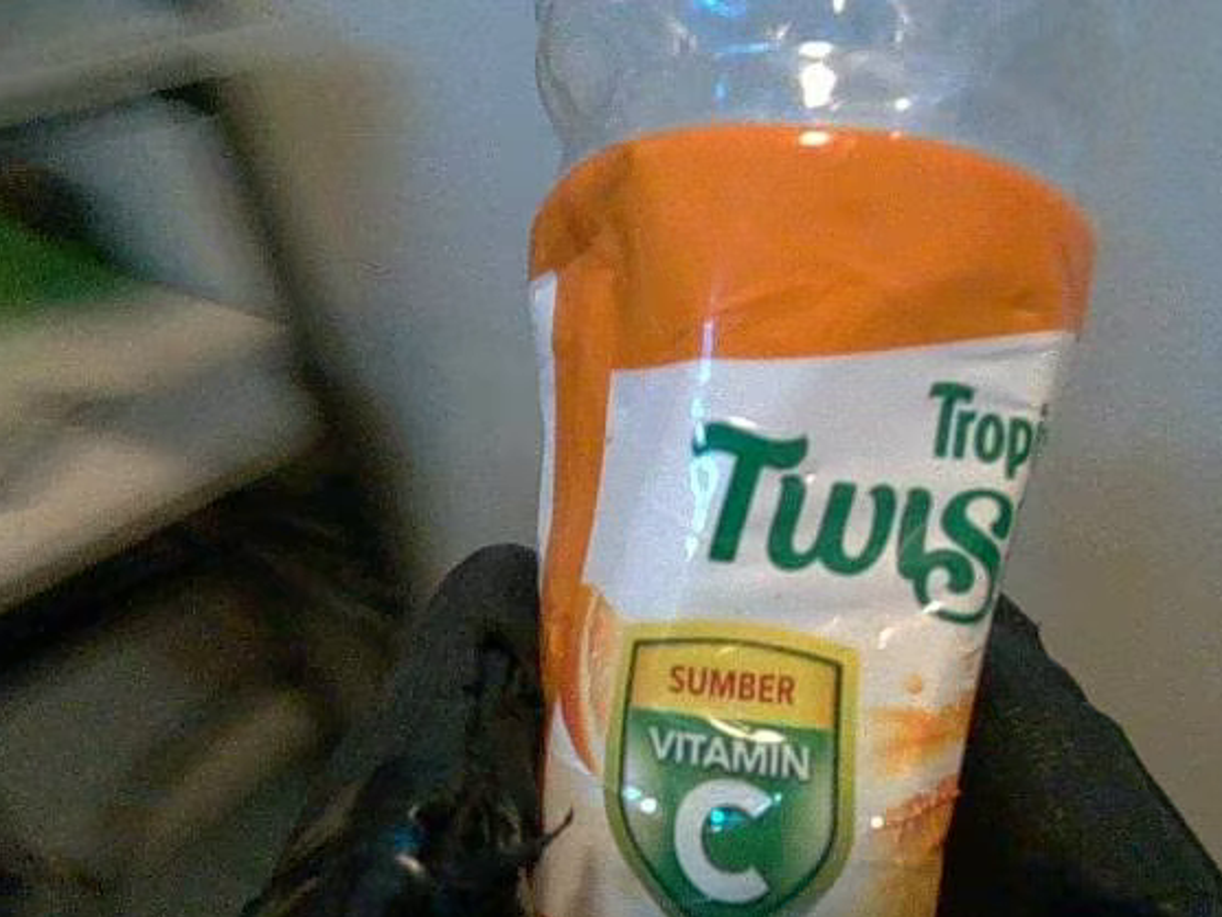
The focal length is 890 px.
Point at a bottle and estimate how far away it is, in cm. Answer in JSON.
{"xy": [812, 251], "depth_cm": 5.8}
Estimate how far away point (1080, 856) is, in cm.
5.5
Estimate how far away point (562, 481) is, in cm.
6.7
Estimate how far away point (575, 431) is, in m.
0.07
